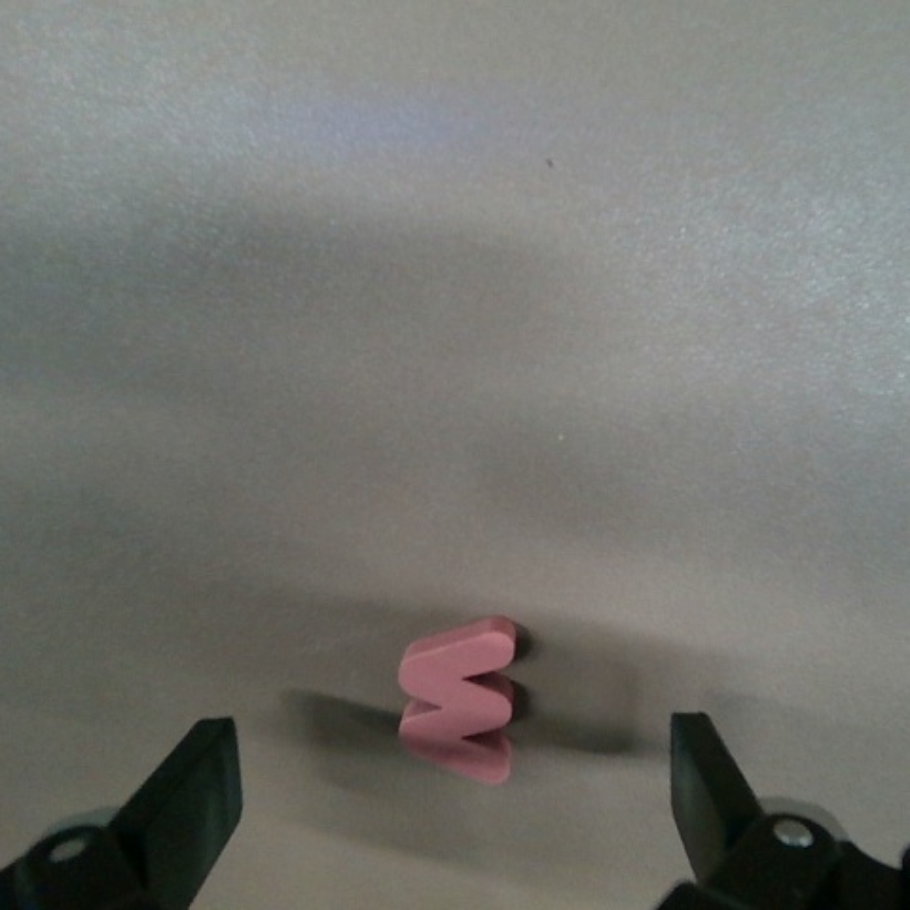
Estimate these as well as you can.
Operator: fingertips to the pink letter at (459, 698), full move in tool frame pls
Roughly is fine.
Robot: I'd say 0 cm to the right, 1 cm up and 1 cm back.
